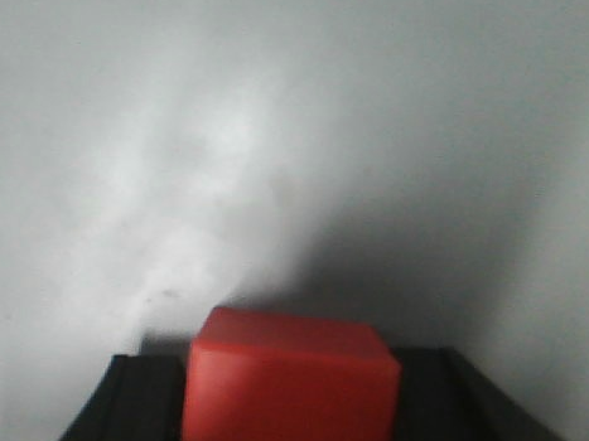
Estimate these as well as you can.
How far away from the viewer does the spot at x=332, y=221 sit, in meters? 0.14 meters
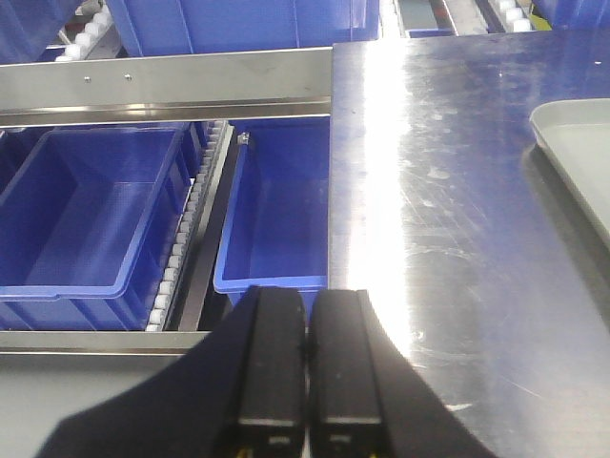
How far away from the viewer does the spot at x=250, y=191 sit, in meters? 1.01 meters
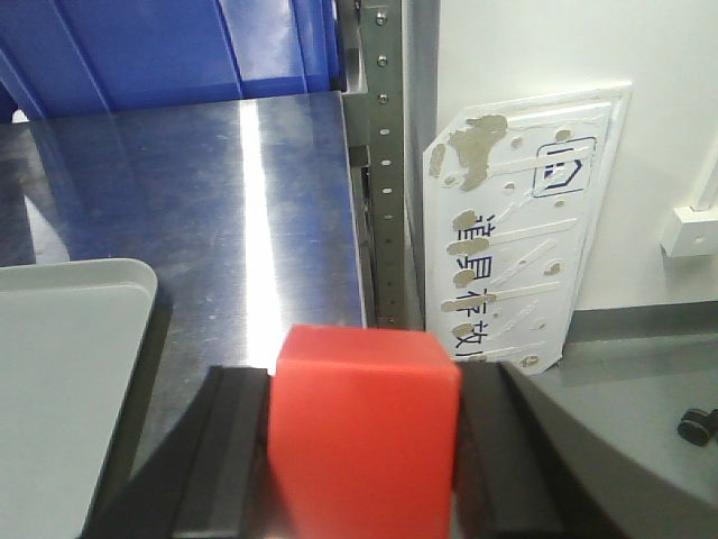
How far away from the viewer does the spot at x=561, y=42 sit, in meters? 0.76 meters
